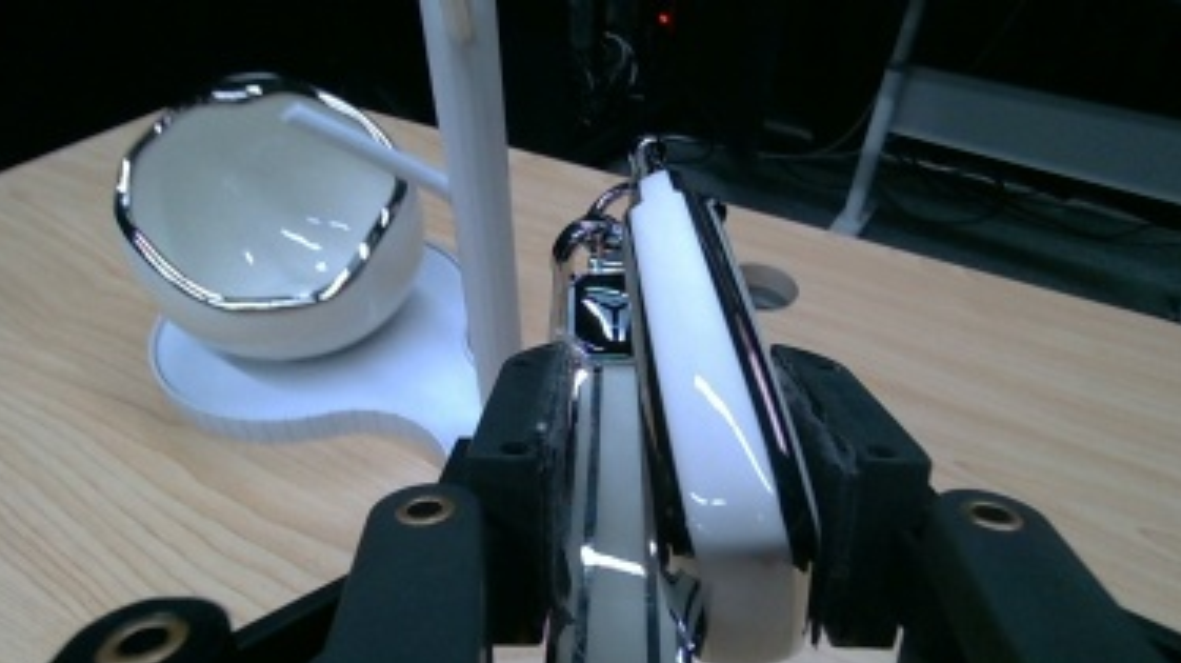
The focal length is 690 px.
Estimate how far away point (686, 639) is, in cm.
7.6
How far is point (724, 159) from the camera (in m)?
1.832
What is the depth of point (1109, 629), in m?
0.055
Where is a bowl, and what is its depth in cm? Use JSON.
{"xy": [269, 228], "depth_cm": 36.4}
